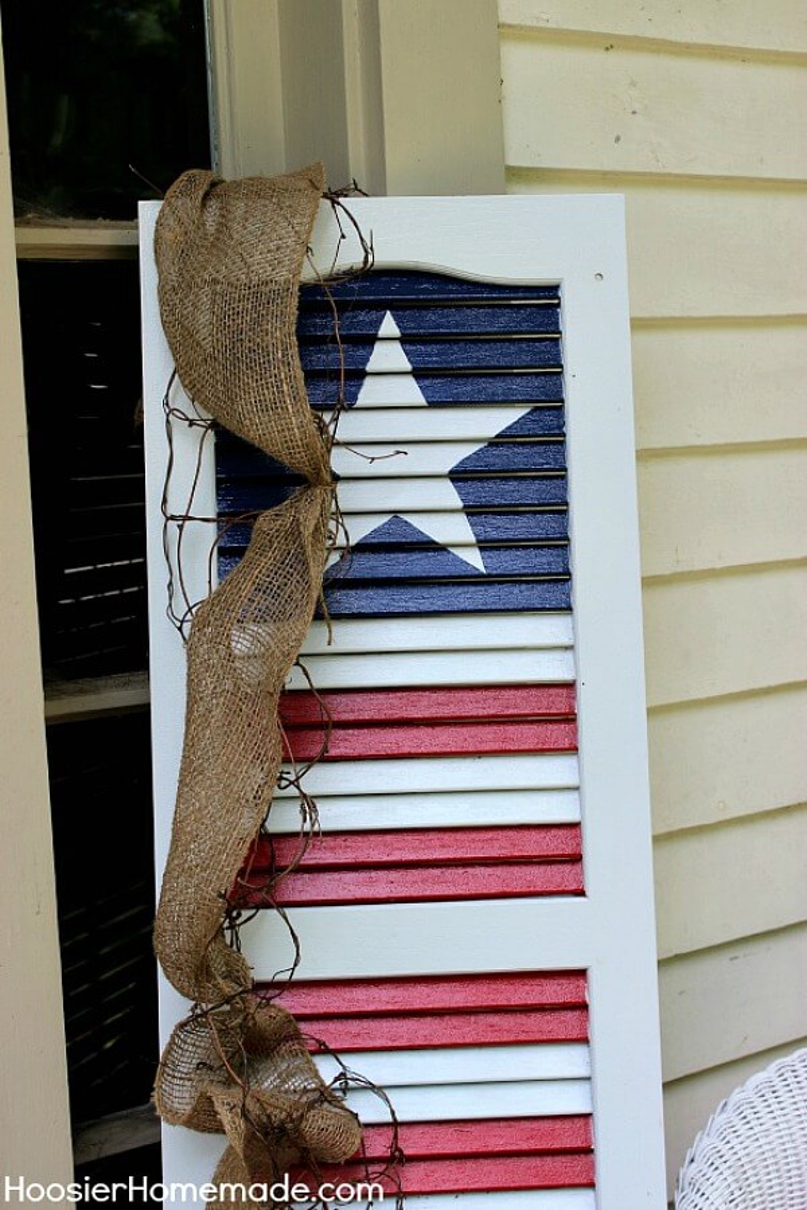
> how far apart the dark window pane at (88, 463) and the burlap ribbon at (244, 664)
[1] 0.17 meters
[2] 0.35 meters
2
> Out of the dark window pane at (88, 463) and the burlap ribbon, which one is the farther away?
[1] the burlap ribbon
[2] the dark window pane
2
> Which is nearer to the camera, would you say: the spot at pixel (416, 882) or the spot at pixel (799, 1034)?
[1] the spot at pixel (799, 1034)
[2] the spot at pixel (416, 882)
2
> Along the viewing direction, how far away is the blue painted slat at (412, 535)?
[1] 1.58 meters
[2] 4.19 meters
[3] 2.57 meters
1
